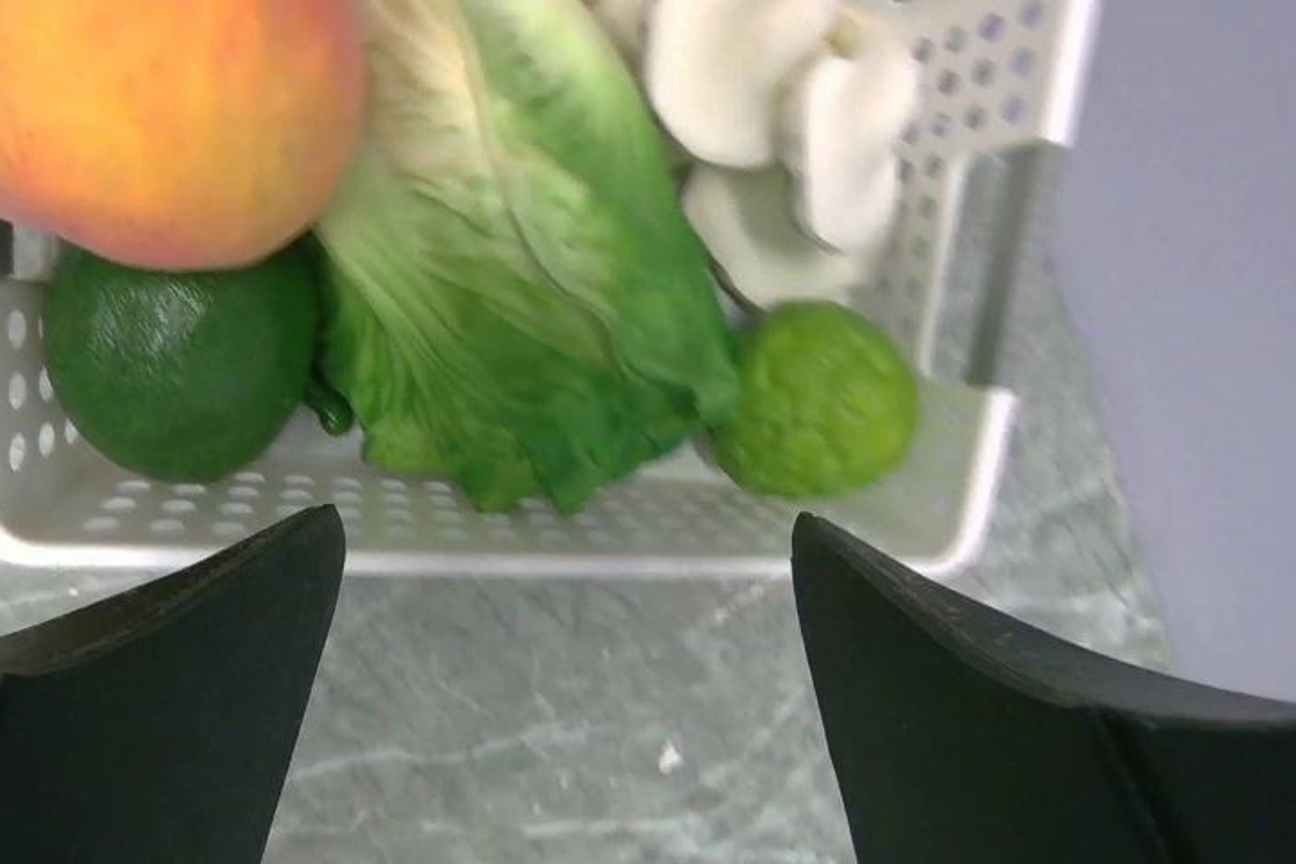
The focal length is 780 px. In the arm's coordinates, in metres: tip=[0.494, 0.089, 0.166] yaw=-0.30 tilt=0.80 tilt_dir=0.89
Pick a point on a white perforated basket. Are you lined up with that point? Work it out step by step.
White perforated basket: at (467, 535)
Where the gripper would land if it went straight down: (475, 455)
Offset right in the picture ≈ -0.004 m
Offset up in the picture ≈ -0.022 m
Picture right, in the arm's axes = (cos(yaw), sin(yaw)) = (cos(-0.30), sin(-0.30)) = (0.955, -0.296)
Picture up, in the arm's axes = (-sin(yaw), cos(yaw)) = (0.296, 0.955)
Move = offset right × picture right + offset up × picture up = -0.004 × (0.955, -0.296) + (-0.022) × (0.296, 0.955) = (-0.010, -0.020) m
Target = tip + move = (0.494, 0.089) + (-0.010, -0.020) = (0.484, 0.069) m
Length of the move = √((-0.010)² + (-0.020)²) = 0.022 m
Lined up (within 0.02 m)? 0.022 ≥ 0.02, so no
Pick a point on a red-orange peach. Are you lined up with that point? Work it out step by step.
Red-orange peach: at (125, 108)
Where the gripper would land if it went straight down: (475, 455)
Offset right in the picture ≈ -0.070 m
Offset up in the picture ≈ 0.071 m
Picture right, in the arm's axes = (cos(yaw), sin(yaw)) = (cos(-0.30), sin(-0.30)) = (0.955, -0.296)
Picture up, in the arm's axes = (-sin(yaw), cos(yaw)) = (0.296, 0.955)
Move = offset right × picture right + offset up × picture up = -0.070 × (0.955, -0.296) + 0.071 × (0.296, 0.955) = (-0.046, 0.089) m
Target = tip + move = (0.494, 0.089) + (-0.046, 0.089) = (0.448, 0.178) m
Length of the move = √((-0.046)² + 0.089²) = 0.100 m
Lined up (within 0.02 m)? 0.100 ≥ 0.02, so no
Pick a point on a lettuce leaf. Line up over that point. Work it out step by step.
Lettuce leaf: at (521, 305)
Where the gripper would land if it went straight down: (475, 455)
Offset right in the picture ≈ 0.006 m
Offset up in the picture ≈ 0.043 m
Picture right, in the arm's axes = (cos(yaw), sin(yaw)) = (cos(-0.30), sin(-0.30)) = (0.955, -0.296)
Picture up, in the arm's axes = (-sin(yaw), cos(yaw)) = (0.296, 0.955)
Move = offset right × picture right + offset up × picture up = 0.006 × (0.955, -0.296) + 0.043 × (0.296, 0.955) = (0.018, 0.039) m
Target = tip + move = (0.494, 0.089) + (0.018, 0.039) = (0.512, 0.128) m
Length of the move = √(0.018² + 0.039²) = 0.043 m
Lined up to begin with (within 0.02 m)? 0.043 ≥ 0.02, so no
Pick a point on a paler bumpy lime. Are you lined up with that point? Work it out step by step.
Paler bumpy lime: at (819, 400)
Where the gripper would land if it went straight down: (475, 455)
Offset right in the picture ≈ 0.109 m
Offset up in the picture ≈ 0.014 m
Picture right, in the arm's axes = (cos(yaw), sin(yaw)) = (cos(-0.30), sin(-0.30)) = (0.955, -0.296)
Picture up, in the arm's axes = (-sin(yaw), cos(yaw)) = (0.296, 0.955)
Move = offset right × picture right + offset up × picture up = 0.109 × (0.955, -0.296) + 0.014 × (0.296, 0.955) = (0.108, -0.019) m
Target = tip + move = (0.494, 0.089) + (0.108, -0.019) = (0.602, 0.070) m
Length of the move = √(0.108² + (-0.019)²) = 0.110 m
Lined up (within 0.02 m)? 0.110 ≥ 0.02, so no
